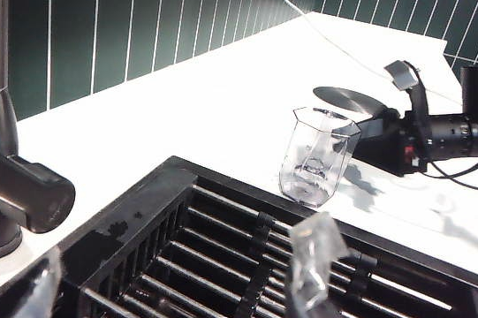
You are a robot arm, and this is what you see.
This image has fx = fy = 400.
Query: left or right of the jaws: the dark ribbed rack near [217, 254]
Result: Looks like right.
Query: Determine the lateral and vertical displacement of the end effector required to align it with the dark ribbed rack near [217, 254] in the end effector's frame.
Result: It's 20 mm to the right and 297 mm down.
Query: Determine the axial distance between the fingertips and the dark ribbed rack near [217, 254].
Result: Roughly 271 mm ahead of the tips.
